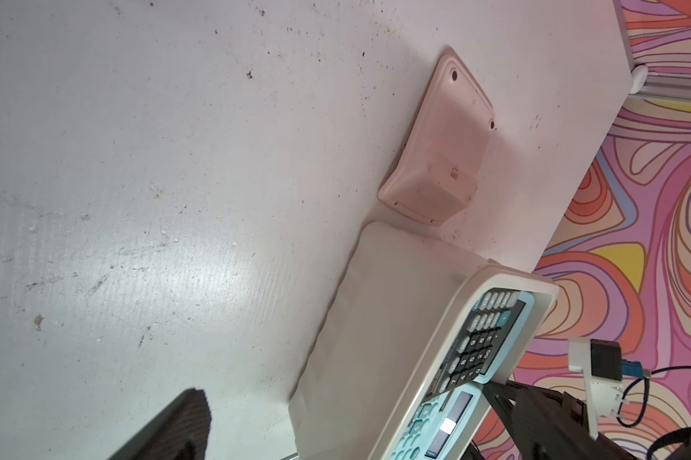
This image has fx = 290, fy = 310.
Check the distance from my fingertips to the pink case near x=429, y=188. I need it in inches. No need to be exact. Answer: 9 inches.
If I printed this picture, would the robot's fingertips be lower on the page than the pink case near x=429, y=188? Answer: Yes.
